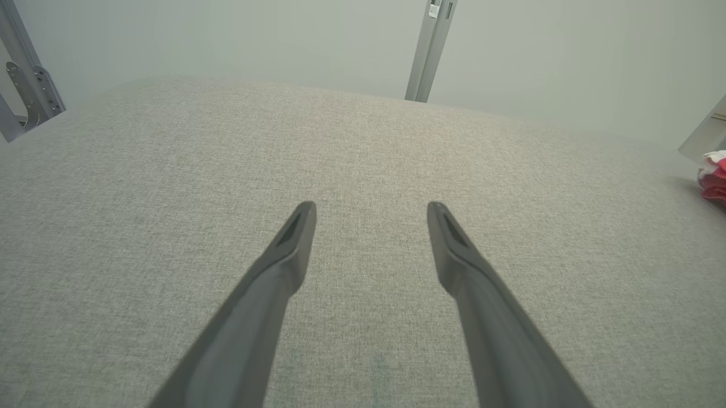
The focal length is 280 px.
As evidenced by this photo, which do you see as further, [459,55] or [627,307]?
[459,55]

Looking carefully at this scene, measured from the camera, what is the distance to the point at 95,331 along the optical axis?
0.142 m

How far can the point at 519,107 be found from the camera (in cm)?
82.2

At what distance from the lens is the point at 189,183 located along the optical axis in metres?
0.225

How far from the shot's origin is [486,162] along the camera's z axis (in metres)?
0.312

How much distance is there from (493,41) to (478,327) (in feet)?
2.710

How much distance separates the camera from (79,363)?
131 mm

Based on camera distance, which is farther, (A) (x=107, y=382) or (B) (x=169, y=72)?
(B) (x=169, y=72)

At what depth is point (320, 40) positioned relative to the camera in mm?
681

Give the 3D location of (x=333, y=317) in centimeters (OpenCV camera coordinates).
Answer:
(-1.9, 7.6, 16.7)

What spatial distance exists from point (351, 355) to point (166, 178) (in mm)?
204

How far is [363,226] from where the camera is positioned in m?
0.217

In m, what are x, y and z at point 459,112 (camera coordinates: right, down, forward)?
(0.157, -0.135, 0.452)

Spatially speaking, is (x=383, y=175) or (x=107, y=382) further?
(x=383, y=175)

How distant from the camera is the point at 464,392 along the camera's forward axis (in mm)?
152

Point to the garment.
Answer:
(713,179)

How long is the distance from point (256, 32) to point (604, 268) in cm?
79.1

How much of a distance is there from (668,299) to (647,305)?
28mm
